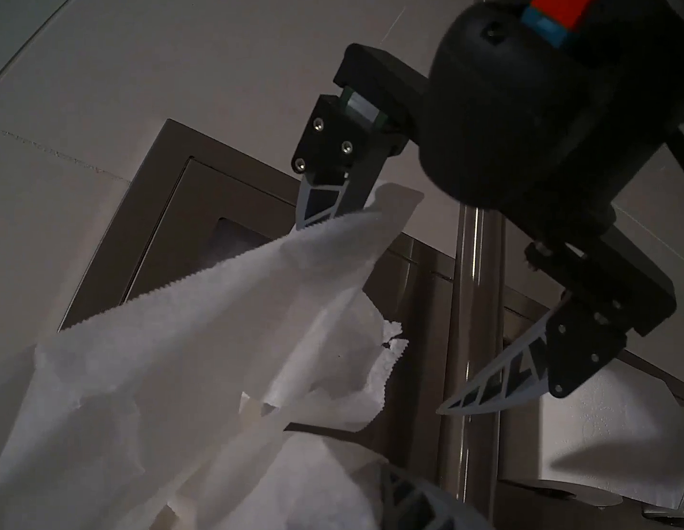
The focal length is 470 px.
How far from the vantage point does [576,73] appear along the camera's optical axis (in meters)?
0.084

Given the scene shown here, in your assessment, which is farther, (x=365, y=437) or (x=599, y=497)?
(x=599, y=497)

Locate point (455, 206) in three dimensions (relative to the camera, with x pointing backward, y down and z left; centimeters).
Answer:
(-45.0, -5.9, -10.8)

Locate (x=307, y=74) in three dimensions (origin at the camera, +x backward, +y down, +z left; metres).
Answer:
(-0.442, -0.175, 0.032)

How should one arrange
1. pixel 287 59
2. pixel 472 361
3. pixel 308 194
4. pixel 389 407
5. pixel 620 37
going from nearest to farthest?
1. pixel 620 37
2. pixel 308 194
3. pixel 472 361
4. pixel 389 407
5. pixel 287 59

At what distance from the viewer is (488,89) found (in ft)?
0.291

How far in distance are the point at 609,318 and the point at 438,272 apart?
0.249 metres

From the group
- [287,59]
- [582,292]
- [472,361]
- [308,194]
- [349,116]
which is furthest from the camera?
[287,59]

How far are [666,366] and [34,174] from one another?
672 mm

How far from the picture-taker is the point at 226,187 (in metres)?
0.341

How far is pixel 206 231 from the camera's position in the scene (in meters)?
0.319

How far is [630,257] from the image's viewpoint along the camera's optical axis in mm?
145

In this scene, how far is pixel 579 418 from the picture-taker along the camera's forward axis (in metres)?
0.334

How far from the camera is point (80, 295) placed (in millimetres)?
264

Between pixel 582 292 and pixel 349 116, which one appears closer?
pixel 582 292

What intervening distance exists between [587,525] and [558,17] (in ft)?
1.376

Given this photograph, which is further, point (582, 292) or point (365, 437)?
point (365, 437)

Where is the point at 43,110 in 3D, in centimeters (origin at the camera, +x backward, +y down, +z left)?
(-31.2, -10.8, 20.2)

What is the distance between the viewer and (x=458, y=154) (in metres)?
0.101

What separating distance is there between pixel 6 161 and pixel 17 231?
0.171 feet

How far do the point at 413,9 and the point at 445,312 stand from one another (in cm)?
41.0

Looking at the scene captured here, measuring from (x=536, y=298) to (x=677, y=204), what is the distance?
0.520m

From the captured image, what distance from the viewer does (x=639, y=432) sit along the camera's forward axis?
13.61 inches
